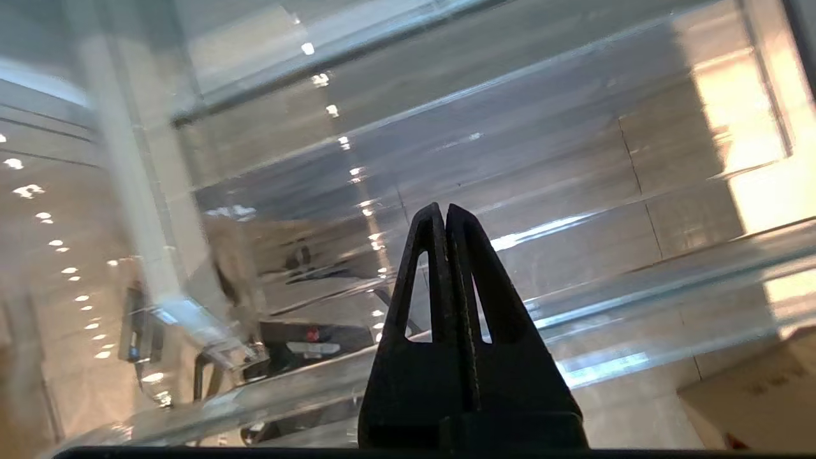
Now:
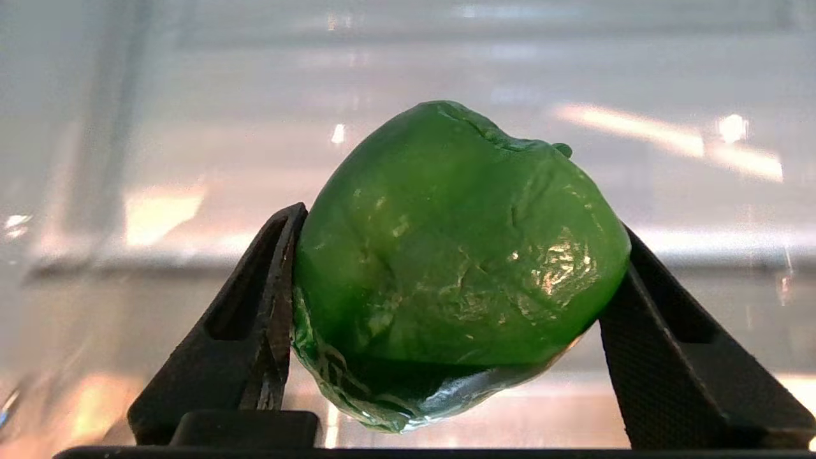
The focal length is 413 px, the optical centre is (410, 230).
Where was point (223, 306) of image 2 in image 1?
on the gripper
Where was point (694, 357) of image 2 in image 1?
on the gripper
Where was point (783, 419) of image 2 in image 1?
on the gripper
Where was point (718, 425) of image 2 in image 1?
on the gripper
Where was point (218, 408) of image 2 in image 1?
on the gripper
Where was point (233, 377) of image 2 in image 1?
on the gripper
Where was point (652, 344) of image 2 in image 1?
on the gripper
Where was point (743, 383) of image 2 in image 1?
on the gripper
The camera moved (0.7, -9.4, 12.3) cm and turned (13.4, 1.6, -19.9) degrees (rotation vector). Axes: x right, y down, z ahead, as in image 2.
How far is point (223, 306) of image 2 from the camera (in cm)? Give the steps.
In image 1: it moves with the camera, so can't triangulate
Estimated depth ≈ 8.2 cm
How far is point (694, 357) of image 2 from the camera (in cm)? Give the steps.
In image 1: it moves with the camera, so can't triangulate
Estimated depth ≈ 7.5 cm
